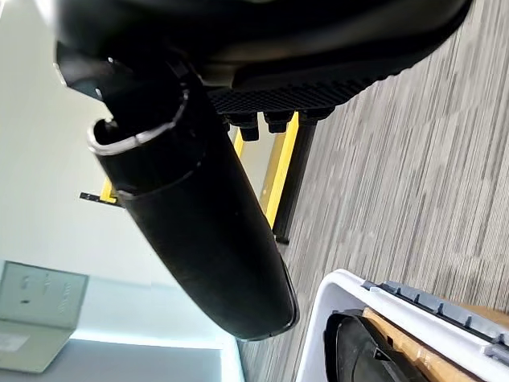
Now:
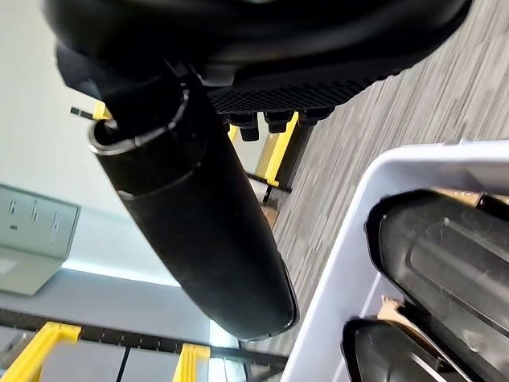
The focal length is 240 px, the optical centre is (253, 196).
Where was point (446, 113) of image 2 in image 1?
[409, 182]
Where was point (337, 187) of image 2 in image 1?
[328, 243]
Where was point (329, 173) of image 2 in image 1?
[319, 228]
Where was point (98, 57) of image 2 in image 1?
on the gripper
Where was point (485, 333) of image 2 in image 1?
out of view
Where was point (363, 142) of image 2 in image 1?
[345, 201]
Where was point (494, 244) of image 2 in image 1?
out of view
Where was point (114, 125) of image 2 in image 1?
on the gripper
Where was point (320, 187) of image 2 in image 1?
[313, 241]
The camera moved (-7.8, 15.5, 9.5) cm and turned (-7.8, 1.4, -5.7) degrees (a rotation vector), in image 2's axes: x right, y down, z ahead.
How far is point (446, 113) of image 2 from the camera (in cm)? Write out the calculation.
In image 1: (409, 182)
Lens distortion: small
Corrected for the turn = (409, 182) rotated by (7.8, -1.4, 5.7) degrees = (405, 165)
Disparity in y = 165 − 113 = 52 px
Pixels from centre = 165 − 196 = -31 px
Depth = (focal length × move down − pixels from centre × move ahead) / disparity = (240 × 15.5 − (-31) × 9.5) / 52 = (3720 − (-294.5)) / 52 = 4014.5 / 52 = 77.2 cm
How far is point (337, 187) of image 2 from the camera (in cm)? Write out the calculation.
In image 1: (328, 243)
Lens distortion: small
Corrected for the turn = (328, 243) rotated by (7.8, -1.4, 5.7) degrees = (317, 216)
Disparity in y = 216 − 187 = 29 px
Pixels from centre = 216 − 196 = 20 px
Depth = (focal length × move down − pixels from centre × move ahead) / disparity = (240 × 15.5 − 20 × 9.5) / 29 = (3720 − 190) / 29 = 3530 / 29 = 121.7 cm
